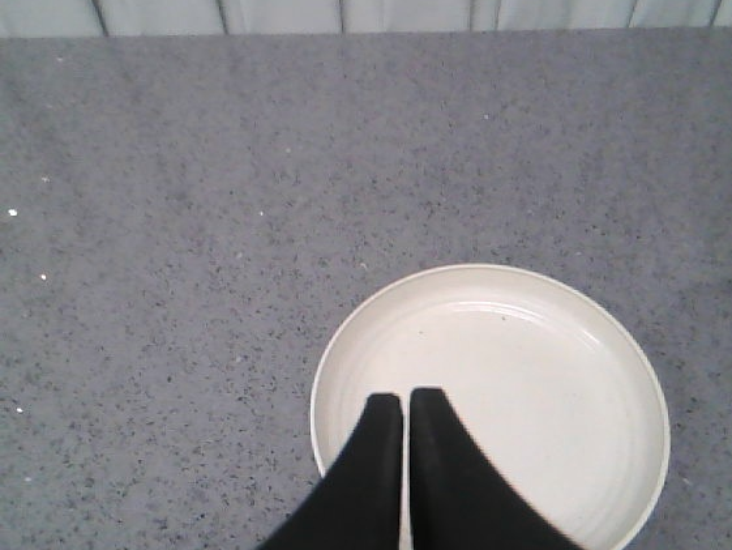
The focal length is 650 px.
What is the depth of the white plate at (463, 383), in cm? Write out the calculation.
Physical size ≈ 19.5 cm
Edge pixels: (330, 342), (669, 448)
Size in pixels = √((669 − 330)² + (448 − 342)²) = 355 px
Depth = focal length × physical size / size in pixels = 650 × 19.5 / 355 = 35.7 cm
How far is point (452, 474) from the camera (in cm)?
8.8
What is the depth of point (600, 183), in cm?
51.4
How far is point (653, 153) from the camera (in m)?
0.535
